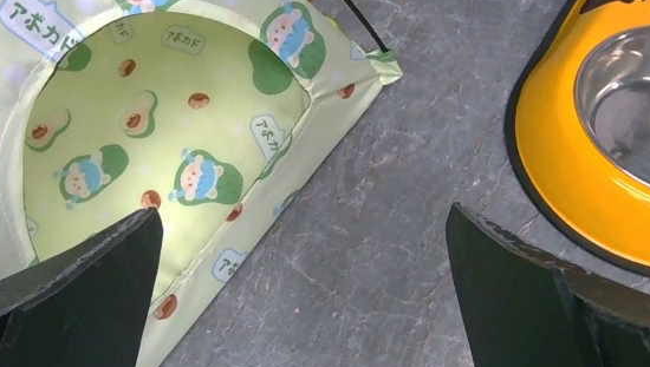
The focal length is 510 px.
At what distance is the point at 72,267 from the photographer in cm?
9.8

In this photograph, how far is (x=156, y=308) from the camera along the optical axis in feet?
1.061

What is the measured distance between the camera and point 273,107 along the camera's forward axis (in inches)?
15.80

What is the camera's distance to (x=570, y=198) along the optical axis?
0.357 metres

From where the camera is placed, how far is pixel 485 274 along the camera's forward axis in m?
0.120

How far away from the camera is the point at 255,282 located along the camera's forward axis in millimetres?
368

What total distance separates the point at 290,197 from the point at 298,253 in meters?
0.041

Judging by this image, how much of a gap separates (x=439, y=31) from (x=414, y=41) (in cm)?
2.5

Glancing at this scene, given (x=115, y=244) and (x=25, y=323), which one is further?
(x=115, y=244)

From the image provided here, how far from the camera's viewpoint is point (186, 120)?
41.0 cm

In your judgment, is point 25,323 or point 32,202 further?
point 32,202

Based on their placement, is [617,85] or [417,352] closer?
[417,352]

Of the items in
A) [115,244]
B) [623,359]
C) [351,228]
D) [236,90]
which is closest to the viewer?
[623,359]

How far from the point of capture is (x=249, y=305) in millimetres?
362

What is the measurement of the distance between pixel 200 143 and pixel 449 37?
0.233 m

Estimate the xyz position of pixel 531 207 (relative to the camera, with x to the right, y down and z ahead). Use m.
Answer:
(0.149, 0.017, 0.375)

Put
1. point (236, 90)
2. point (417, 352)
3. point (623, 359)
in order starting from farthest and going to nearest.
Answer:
point (236, 90), point (417, 352), point (623, 359)

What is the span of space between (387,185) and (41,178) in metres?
0.272

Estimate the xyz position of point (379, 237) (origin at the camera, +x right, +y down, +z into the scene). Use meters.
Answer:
(0.039, 0.039, 0.374)

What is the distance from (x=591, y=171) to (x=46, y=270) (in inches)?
13.22

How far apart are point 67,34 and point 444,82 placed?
0.288 metres

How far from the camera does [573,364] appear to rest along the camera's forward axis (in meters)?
0.082

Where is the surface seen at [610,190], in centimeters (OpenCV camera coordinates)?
(18.6, 0.4, 33.7)
